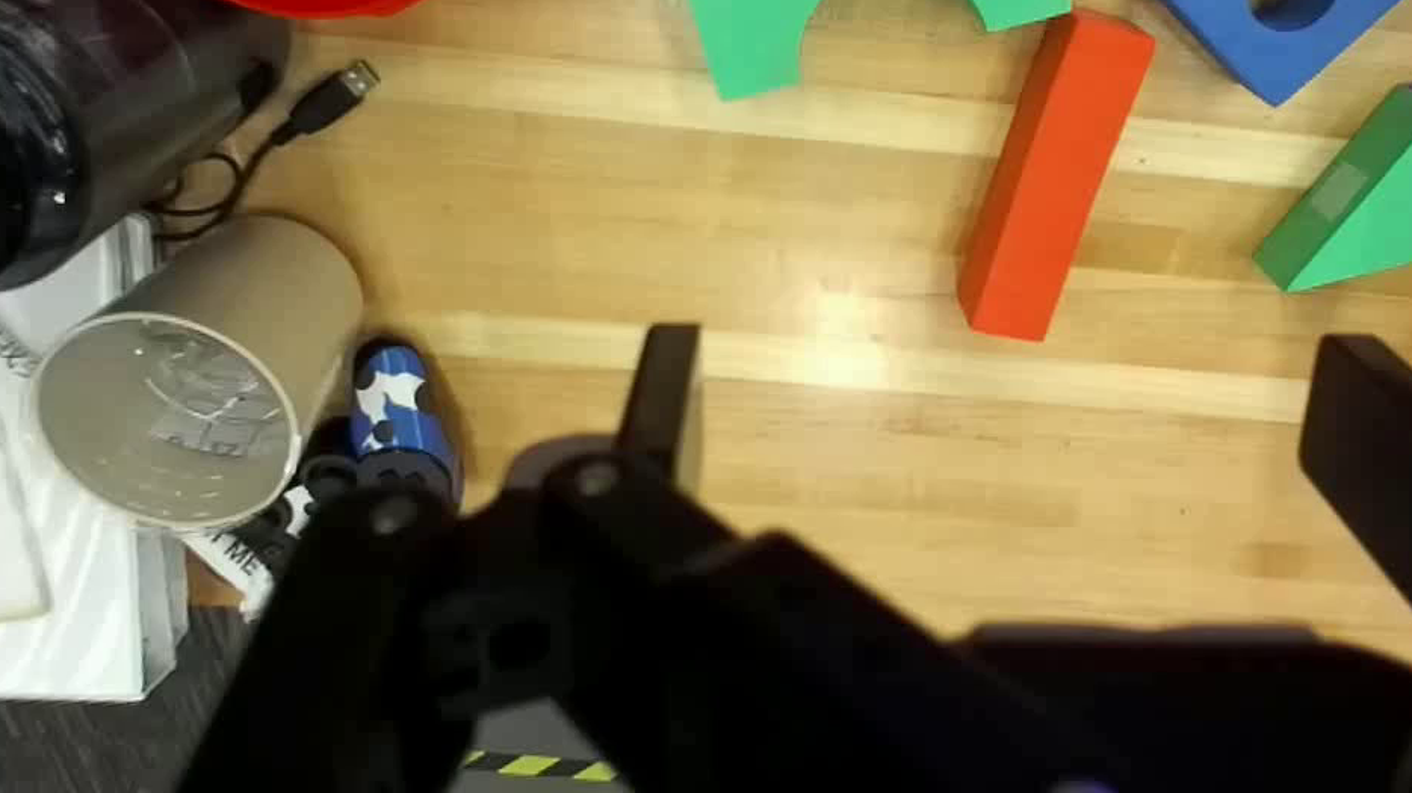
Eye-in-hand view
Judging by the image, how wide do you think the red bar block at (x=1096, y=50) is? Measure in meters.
approximately 0.044 m
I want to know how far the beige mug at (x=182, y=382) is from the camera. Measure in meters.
approximately 0.476 m
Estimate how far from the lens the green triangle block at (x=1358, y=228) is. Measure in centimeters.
approximately 50.3 cm
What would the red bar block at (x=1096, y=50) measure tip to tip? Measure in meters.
approximately 0.149 m
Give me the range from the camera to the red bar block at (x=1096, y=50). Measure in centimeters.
approximately 45.9 cm
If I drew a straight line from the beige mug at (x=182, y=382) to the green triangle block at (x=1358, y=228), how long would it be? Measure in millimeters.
approximately 523 mm
